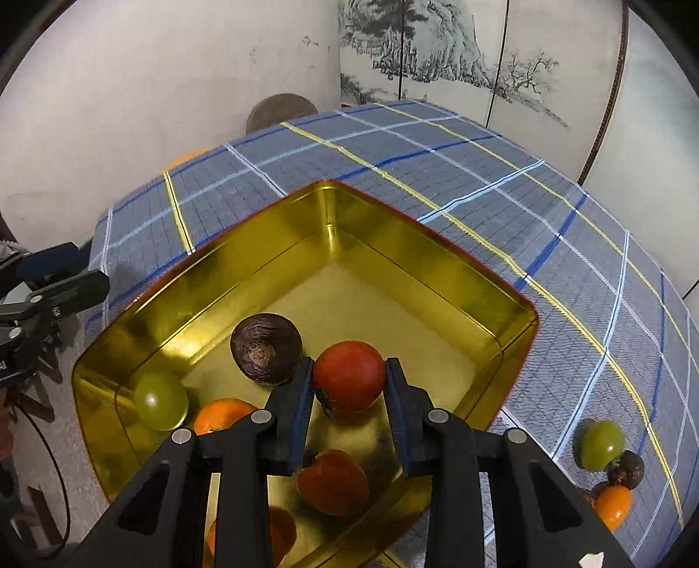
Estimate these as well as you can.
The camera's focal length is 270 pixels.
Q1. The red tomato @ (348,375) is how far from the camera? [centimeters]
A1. 10.0 cm

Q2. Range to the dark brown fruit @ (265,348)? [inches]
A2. 5.4 in

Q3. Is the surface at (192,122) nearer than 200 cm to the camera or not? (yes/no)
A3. yes

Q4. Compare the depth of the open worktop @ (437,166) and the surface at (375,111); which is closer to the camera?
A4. the open worktop @ (437,166)

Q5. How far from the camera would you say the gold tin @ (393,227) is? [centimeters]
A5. 17.4 cm

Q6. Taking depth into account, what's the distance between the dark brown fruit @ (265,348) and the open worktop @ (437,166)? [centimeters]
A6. 29.3 cm

